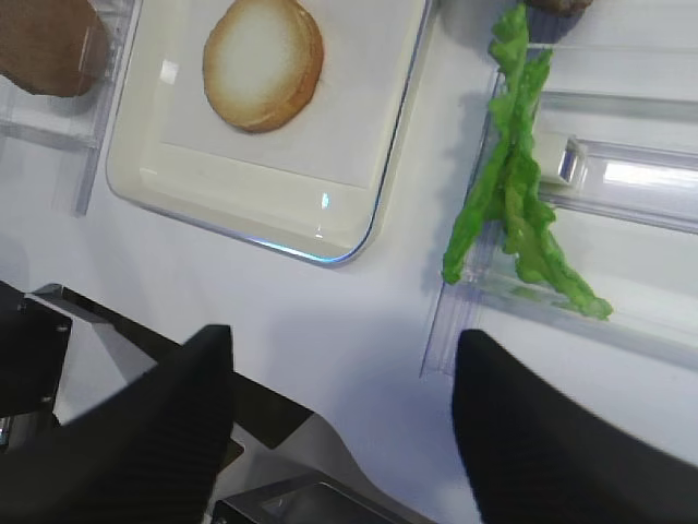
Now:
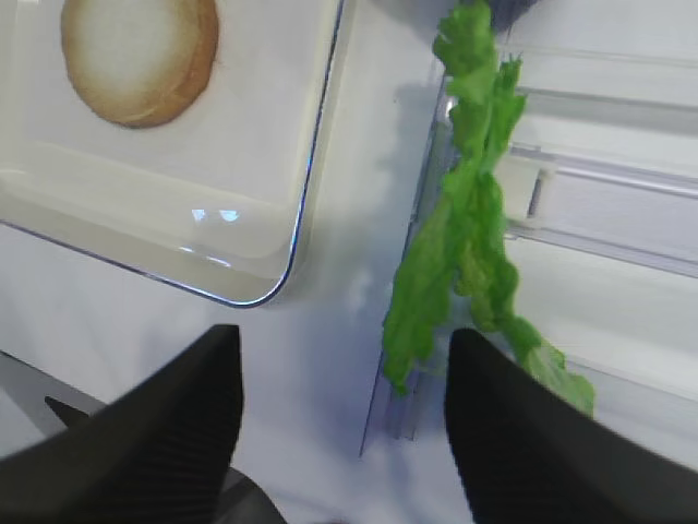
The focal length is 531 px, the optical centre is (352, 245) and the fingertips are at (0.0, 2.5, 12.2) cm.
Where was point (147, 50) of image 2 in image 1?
[269, 72]
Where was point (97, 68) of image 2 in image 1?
[229, 86]
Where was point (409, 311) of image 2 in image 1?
[464, 233]
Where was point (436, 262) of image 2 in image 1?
[486, 196]
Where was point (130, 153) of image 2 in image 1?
[246, 152]
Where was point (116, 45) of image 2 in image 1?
[245, 68]
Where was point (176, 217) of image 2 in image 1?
[280, 201]
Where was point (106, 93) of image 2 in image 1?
[233, 104]
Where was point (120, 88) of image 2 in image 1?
[245, 100]
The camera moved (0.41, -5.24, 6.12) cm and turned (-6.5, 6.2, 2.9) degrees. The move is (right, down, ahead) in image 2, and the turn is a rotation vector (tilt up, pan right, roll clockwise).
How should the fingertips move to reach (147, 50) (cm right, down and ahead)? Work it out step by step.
In image 1: (269, 72)
Lens distortion: small
Corrected for the turn = (269, 72) rotated by (6.5, -6.2, -2.9) degrees = (193, 3)
Shift in y = 3 − 50 = -47 px
Pixels from centre = 3 − 245 = -242 px
Depth = (focal length × move down − pixels from centre × move ahead) ÷ shift = (531 × (-5.24) − (-242) × 6.12) ÷ (-47) = (-2782.44 − (-1481.04)) ÷ (-47) = -1301.4 ÷ (-47) = 27.7 cm
Right of the camera ≈ -10.5 cm
Down from the camera ≈ -10.1 cm
From the fingertips = (right, down, depth) − fingertips = (-10.5, -10.1, 27.7) − (0.0, 2.5, 12.2) = (-10.5, -12.6, 15.5) cm
Between the fingers? no
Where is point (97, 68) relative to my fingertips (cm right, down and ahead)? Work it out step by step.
In image 1: (229, 86)
Lens distortion: small
Corrected for the turn = (229, 86) rotated by (6.5, -6.2, -2.9) degrees = (150, 20)
Shift in x = 150 − 97 = 53 px
Pixels from centre = 150 − 352 = -202 px
Depth = (focal length × move right − pixels from centre × move ahead) ÷ shift = (531 × 0.41 − (-202) × 6.12) ÷ 53 = (217.71 − (-1236.24)) ÷ 53 = 1453.95 ÷ 53 = 27.4 cm
Right of the camera ≈ -13.0 cm
Down from the camera ≈ -9.1 cm
From the fingertips = (right, down, depth) − fingertips = (-13.0, -9.1, 27.4) − (0.0, 2.5, 12.2) = (-13.0, -11.6, 15.2) cm
Between the fingers? no
